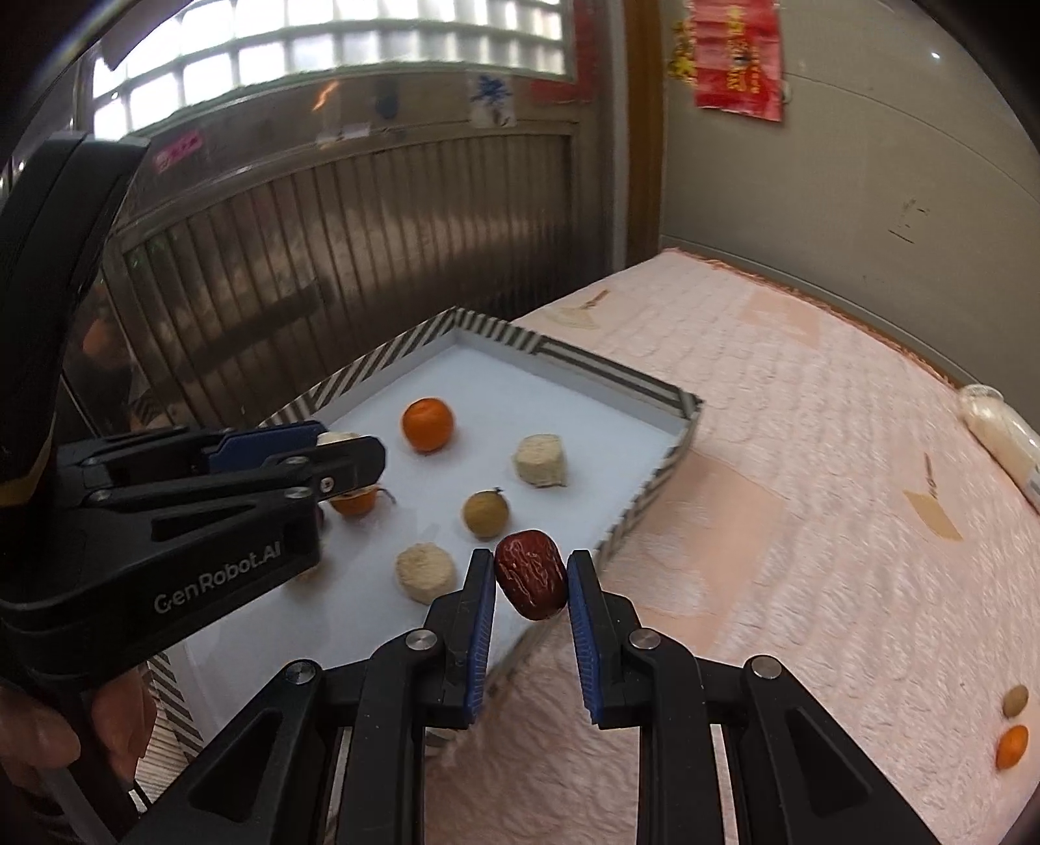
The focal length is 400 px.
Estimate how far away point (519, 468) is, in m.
0.223
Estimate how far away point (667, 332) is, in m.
0.352
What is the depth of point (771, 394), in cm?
28.3
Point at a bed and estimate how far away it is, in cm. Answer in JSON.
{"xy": [813, 487], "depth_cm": 21.4}
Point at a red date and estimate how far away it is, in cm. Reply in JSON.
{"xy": [531, 573], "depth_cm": 11.2}
